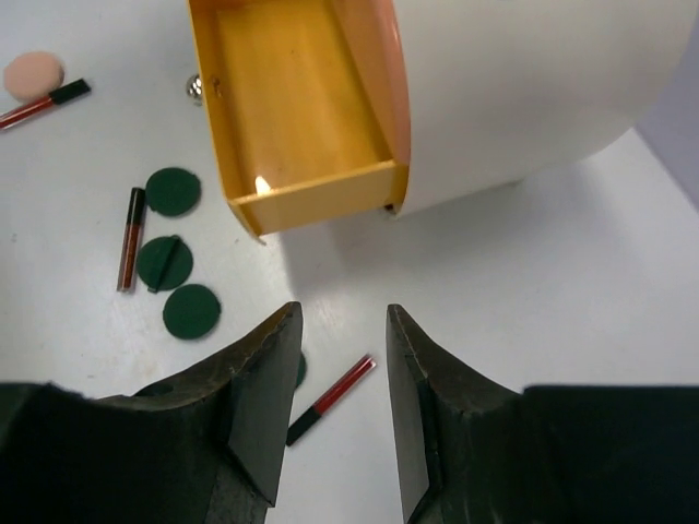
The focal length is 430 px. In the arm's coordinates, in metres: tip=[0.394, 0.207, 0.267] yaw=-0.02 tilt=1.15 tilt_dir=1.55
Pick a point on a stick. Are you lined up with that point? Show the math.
Stick: pixel (333, 399)
Spot straight below the gripper: (352, 356)
Offset right in the image ~ -0.015 m
Offset up in the image ~ -0.036 m
Image right, in the arm's axes = (cos(yaw), sin(yaw)) = (cos(-0.02), sin(-0.02)) = (1.000, -0.020)
Image up, in the arm's axes = (-sin(yaw), cos(yaw)) = (0.020, 1.000)
Move = offset right * image right + offset up * image up = -0.015 * (1.000, -0.020) + (-0.036) * (0.020, 1.000) = (-0.016, -0.036) m
Target = tip + move = (0.394, 0.207) + (-0.016, -0.036) = (0.378, 0.171) m
Distance to move = sqrt((-0.016)**2 + (-0.036)**2) = 0.039 m
Lined up (within 0.02 m)? 0.039 >= 0.02, so no
